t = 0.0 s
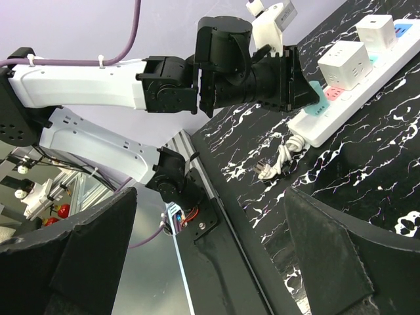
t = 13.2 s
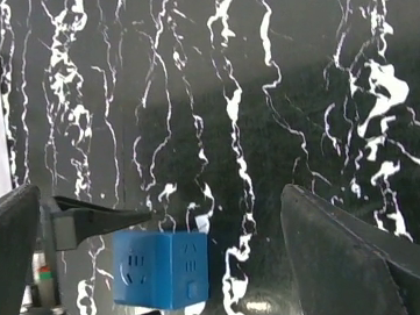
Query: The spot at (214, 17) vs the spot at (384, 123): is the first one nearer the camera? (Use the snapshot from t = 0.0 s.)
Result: yes
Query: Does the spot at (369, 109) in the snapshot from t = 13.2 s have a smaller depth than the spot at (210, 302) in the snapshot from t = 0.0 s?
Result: yes
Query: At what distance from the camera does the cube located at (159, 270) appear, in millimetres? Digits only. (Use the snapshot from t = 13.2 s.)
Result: 358
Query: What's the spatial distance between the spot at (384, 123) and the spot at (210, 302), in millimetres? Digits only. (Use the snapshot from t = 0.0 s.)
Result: 419
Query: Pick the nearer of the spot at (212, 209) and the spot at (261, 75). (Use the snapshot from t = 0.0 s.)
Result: spot at (261, 75)
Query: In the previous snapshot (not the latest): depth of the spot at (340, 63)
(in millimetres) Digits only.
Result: 436
